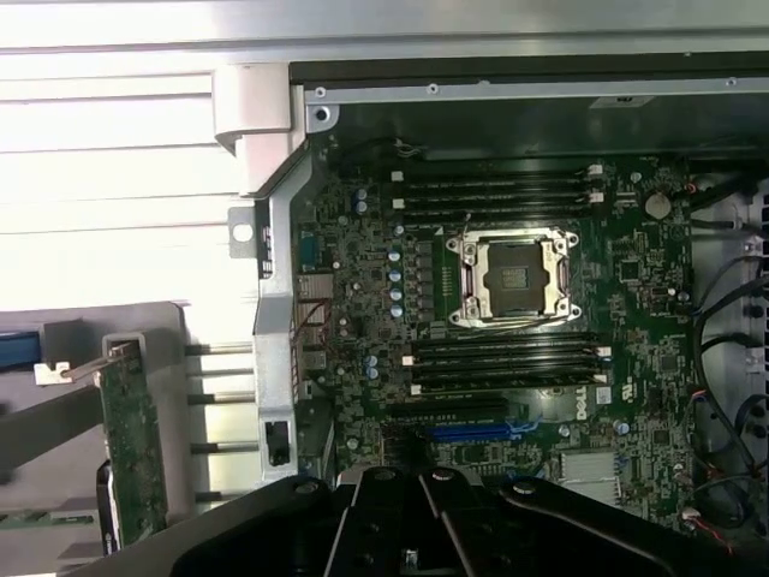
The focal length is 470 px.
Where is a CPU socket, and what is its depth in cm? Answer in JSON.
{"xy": [513, 277], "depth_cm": 35.9}
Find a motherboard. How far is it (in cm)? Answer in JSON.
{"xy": [493, 325], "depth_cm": 36.0}
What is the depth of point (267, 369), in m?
0.209
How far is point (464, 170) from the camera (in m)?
0.357
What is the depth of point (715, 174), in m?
0.380
